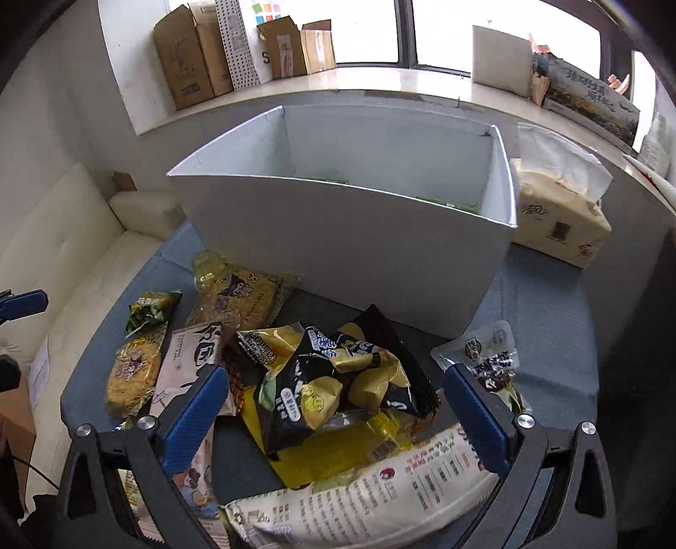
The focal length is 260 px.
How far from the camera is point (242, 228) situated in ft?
0.676

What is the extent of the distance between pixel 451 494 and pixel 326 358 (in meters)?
0.098

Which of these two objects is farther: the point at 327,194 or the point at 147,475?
the point at 327,194

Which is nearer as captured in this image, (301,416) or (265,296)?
(301,416)

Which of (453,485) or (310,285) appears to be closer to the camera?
(453,485)

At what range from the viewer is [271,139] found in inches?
12.21

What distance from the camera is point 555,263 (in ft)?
0.744

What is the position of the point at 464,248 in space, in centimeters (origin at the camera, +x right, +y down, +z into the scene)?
(7.0, -2.3, 12.5)

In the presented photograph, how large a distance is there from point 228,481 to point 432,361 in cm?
18.5

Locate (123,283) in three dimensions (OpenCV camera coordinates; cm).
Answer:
(-73.1, -3.3, 68.7)

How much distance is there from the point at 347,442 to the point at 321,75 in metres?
0.756

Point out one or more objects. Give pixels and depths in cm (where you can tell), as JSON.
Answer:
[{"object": "white bag", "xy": [359, 494], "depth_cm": 9.6}, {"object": "black-and-yellow snack bag", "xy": [334, 384], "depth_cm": 12.7}, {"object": "tissue pack", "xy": [557, 210]}]

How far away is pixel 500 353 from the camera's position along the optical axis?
0.570 feet

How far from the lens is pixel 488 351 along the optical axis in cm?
17.7

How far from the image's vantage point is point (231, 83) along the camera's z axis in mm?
573

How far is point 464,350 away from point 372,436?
0.321 ft

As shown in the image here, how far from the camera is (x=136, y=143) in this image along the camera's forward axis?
0.584 m

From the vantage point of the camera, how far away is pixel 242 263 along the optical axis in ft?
0.849
